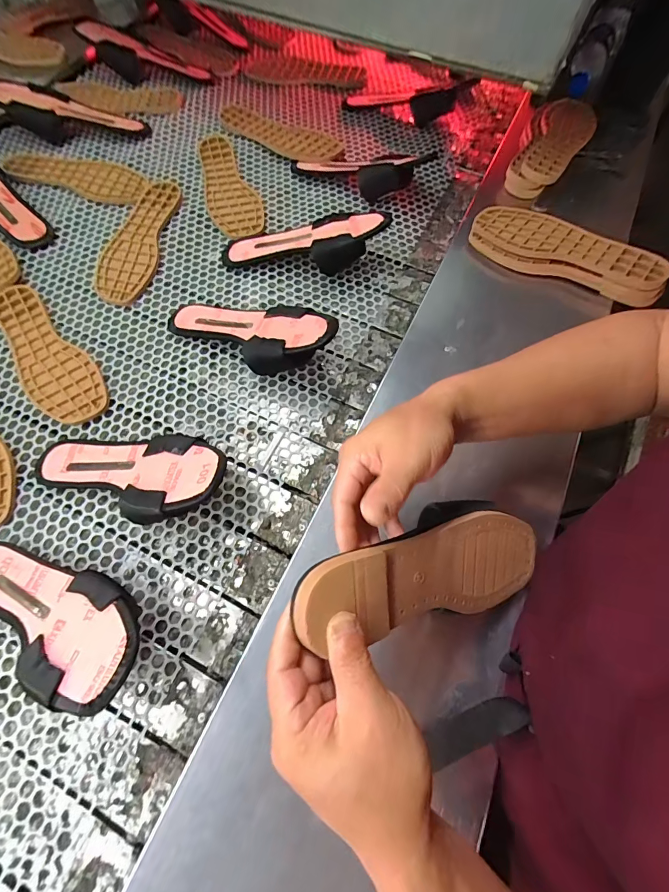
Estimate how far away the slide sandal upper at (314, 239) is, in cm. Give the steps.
Opposite edges: (223, 263), (391, 218)
True span ≈ 26.2 cm
Apparent span = √((391 - 223)² + (263 - 218)²) = 174 px
Focal length ≈ 380 px
Distance from the camera = focal length · true span / apparent span = 380 · 26.2 / 174 = 57.2 cm
